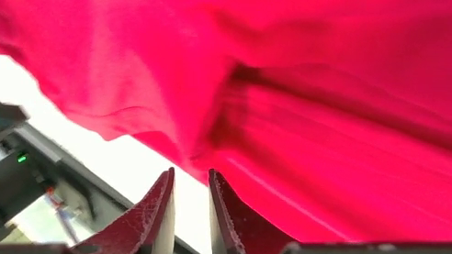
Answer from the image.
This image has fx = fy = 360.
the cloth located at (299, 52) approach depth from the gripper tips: 0.7 inches
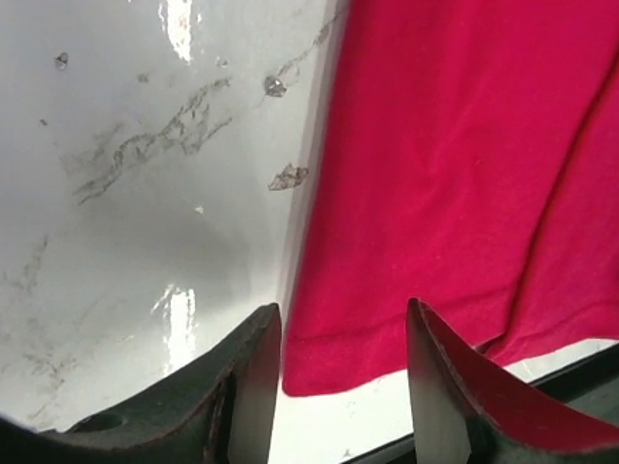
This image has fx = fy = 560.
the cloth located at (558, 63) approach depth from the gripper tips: 2.9 inches
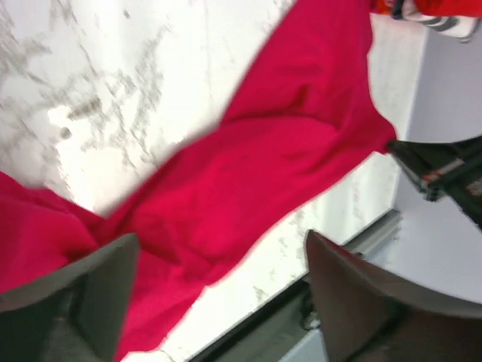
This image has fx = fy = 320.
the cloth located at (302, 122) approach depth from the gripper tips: 8.0 inches
